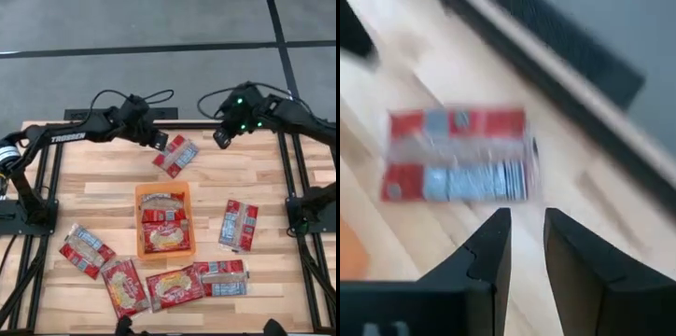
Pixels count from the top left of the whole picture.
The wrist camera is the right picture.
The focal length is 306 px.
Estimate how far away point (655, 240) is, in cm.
29.9
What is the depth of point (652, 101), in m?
1.333
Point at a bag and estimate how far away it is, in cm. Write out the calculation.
Location: (458, 153)
Opposite edges: (388, 153), (537, 154)
Apparent size = √((537 - 388)² + (154 - 153)²) = 149 px
Physical size ≈ 17.0 cm
Distance from the camera = focal length · physical size / apparent size = 306 · 17.0 / 149 = 34.9 cm
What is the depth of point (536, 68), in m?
0.357
